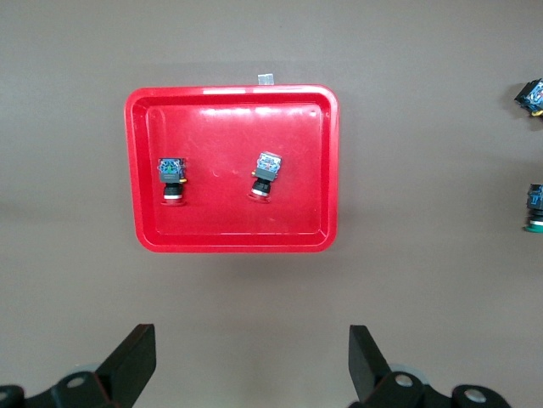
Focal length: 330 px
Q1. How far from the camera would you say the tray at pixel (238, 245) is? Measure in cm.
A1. 54.5

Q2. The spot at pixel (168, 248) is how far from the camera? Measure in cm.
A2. 55.0

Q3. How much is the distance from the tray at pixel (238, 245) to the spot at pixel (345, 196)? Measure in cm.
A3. 19.5

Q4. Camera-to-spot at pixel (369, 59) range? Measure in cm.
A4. 50.8

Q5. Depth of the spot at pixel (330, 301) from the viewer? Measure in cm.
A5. 58.6

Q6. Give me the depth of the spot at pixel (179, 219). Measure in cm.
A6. 56.4

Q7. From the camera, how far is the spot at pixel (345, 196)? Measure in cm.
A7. 55.1

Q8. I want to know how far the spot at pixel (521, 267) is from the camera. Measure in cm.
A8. 56.6

